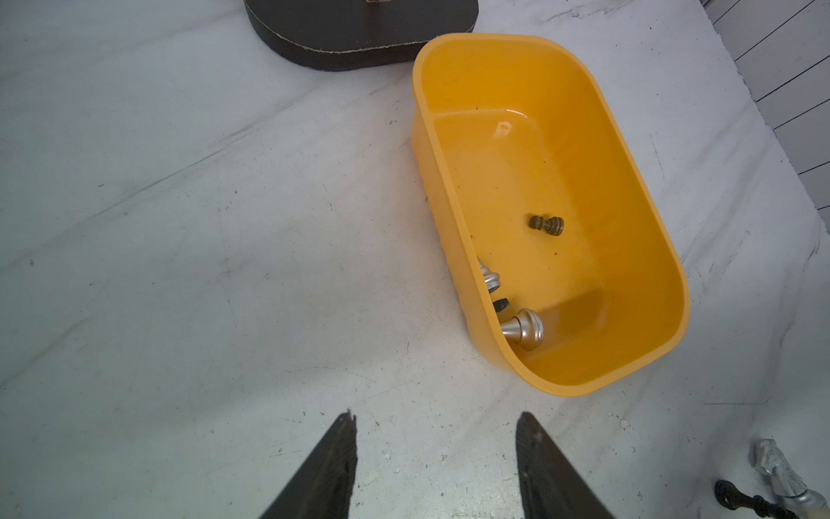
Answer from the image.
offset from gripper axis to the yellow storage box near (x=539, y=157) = right 11 centimeters, then up 4 centimeters
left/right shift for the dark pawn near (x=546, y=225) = right 10 centimeters
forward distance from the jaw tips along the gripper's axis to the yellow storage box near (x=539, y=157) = 23 centimeters
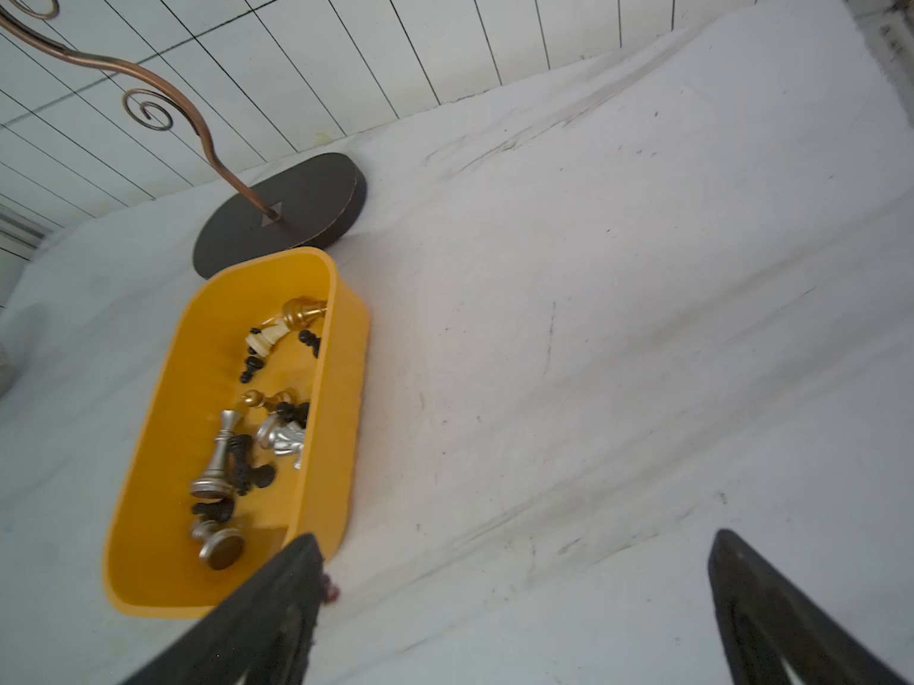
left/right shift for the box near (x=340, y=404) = left 13 centimeters
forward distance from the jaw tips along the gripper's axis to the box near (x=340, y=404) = 18 centimeters
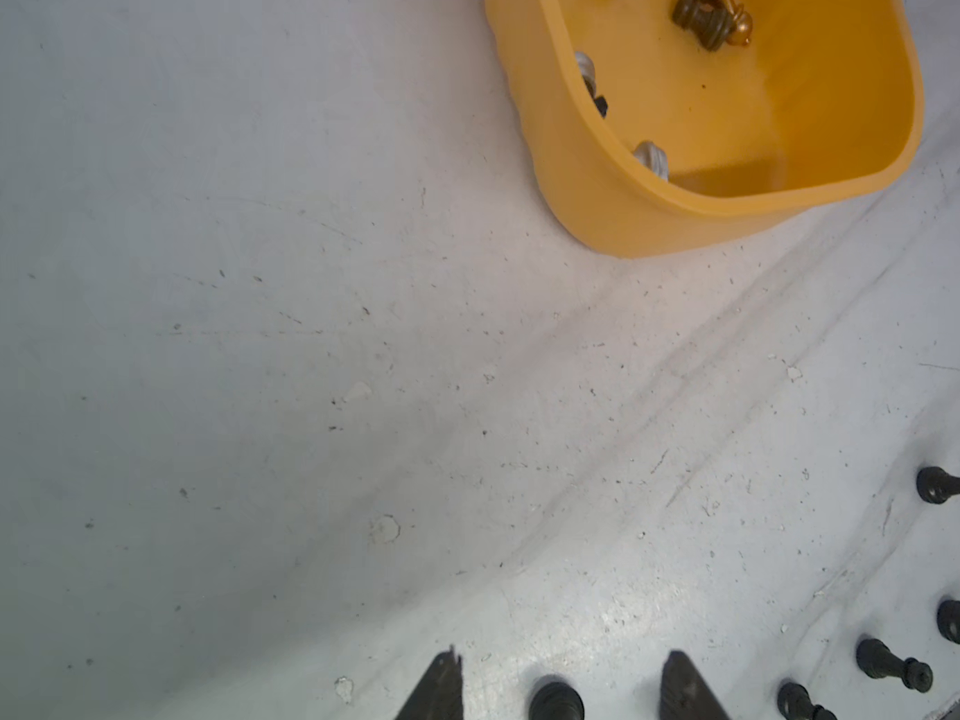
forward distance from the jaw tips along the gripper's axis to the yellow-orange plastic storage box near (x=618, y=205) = 11 centimeters
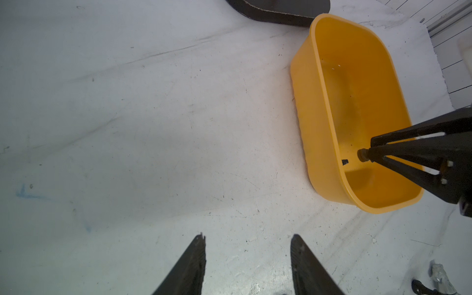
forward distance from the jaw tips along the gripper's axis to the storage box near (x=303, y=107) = 16 centimeters
